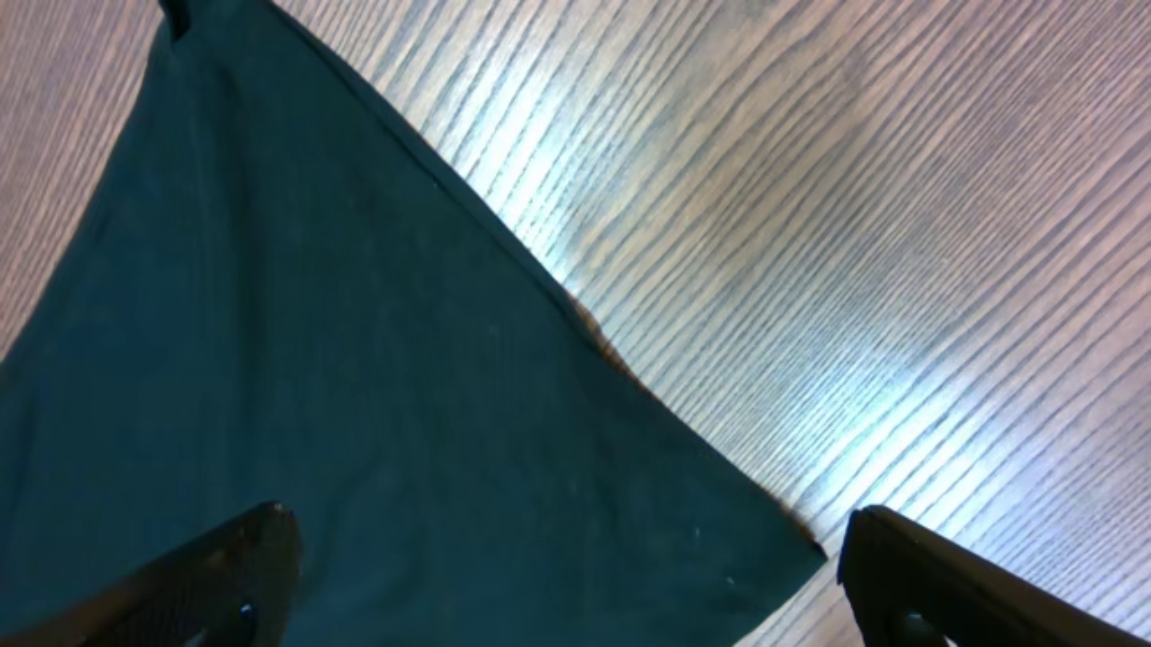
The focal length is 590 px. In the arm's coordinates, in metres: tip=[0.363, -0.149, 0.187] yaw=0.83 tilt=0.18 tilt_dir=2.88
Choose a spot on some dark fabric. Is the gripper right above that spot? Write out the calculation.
Dark fabric: at (306, 344)
Going straight down, the gripper lands at: (606, 288)
Gap right in the image ≈ -0.157 m
Gap up in the image ≈ -0.035 m
Image right, in the arm's axes = (cos(yaw), sin(yaw)) = (cos(0.83), sin(0.83)) = (0.675, 0.738)
Image up, in the arm's axes = (-sin(yaw), cos(yaw)) = (-0.738, 0.675)
Move = gap right · image right + gap up · image up = -0.157 · (0.675, 0.738) + (-0.035) · (-0.738, 0.675) = (-0.080, -0.139) m
New position = tip + move = (0.363, -0.149) + (-0.080, -0.139) = (0.283, -0.288) m
Length of the move = √((-0.080)² + (-0.139)²) = 0.160 m
Lined up (within 0.02 m)? 0.160 ≥ 0.02, so no
